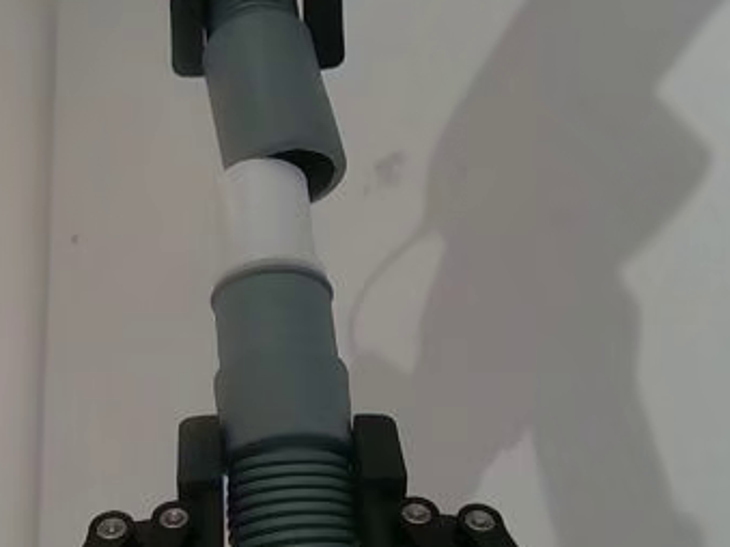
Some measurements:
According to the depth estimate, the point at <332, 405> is 156 millimeters from the camera.
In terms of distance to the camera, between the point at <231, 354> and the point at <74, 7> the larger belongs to the point at <74, 7>.
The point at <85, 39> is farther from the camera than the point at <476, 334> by 359 millimeters.
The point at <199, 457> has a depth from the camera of 148 millimeters.
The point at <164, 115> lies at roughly 537 millimeters from the camera.
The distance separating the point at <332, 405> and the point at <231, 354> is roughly 22 millimeters.
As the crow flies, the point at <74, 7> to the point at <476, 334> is 546 millimeters.
